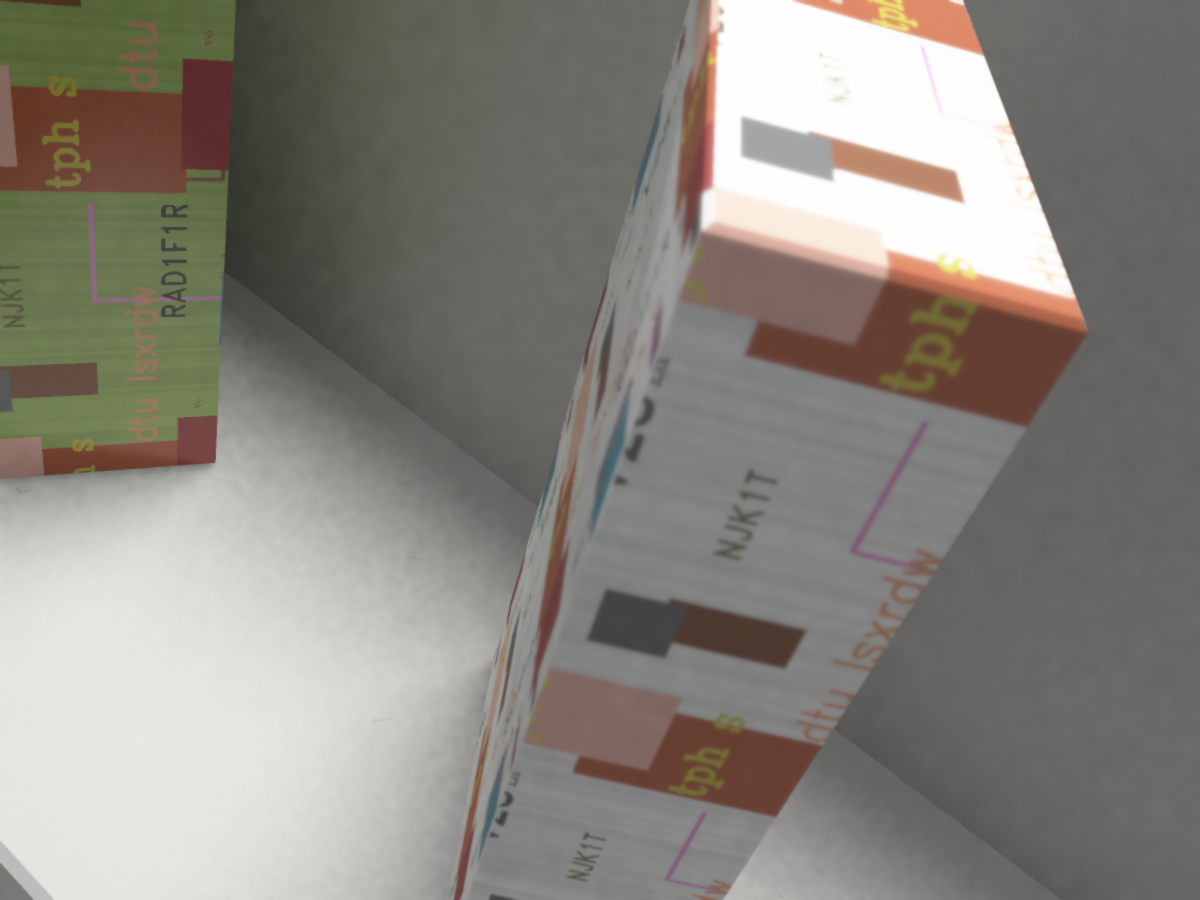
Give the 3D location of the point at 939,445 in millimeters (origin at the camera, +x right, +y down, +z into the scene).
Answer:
(34, 0, 120)

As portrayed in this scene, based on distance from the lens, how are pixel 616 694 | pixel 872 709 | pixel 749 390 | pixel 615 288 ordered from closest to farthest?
pixel 749 390
pixel 616 694
pixel 615 288
pixel 872 709

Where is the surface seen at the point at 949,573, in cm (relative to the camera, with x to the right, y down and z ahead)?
(7.4, 2.6, 25.4)

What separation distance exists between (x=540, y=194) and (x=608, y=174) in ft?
0.069

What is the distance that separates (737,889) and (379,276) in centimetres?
17.9

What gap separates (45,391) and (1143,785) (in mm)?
254

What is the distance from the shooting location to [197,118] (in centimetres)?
24.1

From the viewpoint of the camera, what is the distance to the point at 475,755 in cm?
26.0

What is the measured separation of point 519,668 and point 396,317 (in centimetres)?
15.6

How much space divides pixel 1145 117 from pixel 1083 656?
108mm

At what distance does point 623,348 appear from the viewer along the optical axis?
0.497 ft

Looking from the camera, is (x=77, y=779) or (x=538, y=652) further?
(x=77, y=779)

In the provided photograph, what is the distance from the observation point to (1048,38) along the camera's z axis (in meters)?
0.197

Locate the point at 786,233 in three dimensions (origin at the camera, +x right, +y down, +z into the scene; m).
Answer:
(0.017, -0.019, 0.108)

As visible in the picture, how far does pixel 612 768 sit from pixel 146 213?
0.162m

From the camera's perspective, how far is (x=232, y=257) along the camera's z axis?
36.1 cm

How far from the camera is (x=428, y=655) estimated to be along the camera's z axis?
0.922 ft

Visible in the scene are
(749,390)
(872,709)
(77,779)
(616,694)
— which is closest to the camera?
(749,390)

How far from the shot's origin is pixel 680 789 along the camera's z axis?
6.40 inches

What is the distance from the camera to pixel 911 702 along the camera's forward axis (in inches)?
10.86

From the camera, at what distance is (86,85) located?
0.751 ft

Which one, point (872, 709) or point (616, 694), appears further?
point (872, 709)

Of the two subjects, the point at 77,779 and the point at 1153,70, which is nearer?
the point at 1153,70
